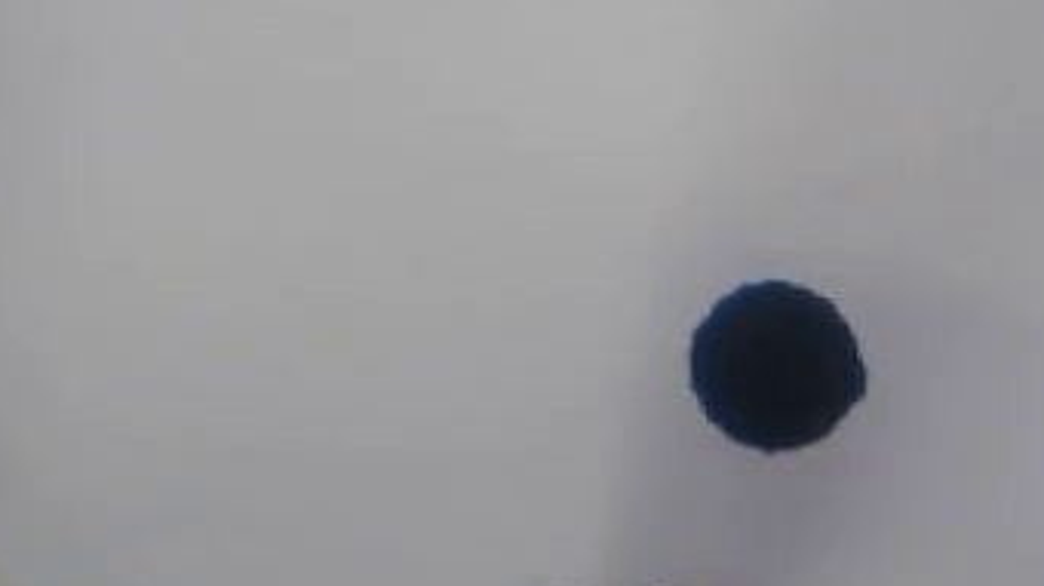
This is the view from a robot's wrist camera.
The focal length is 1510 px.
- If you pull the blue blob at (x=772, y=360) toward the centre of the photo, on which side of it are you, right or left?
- left
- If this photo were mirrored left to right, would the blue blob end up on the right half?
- no
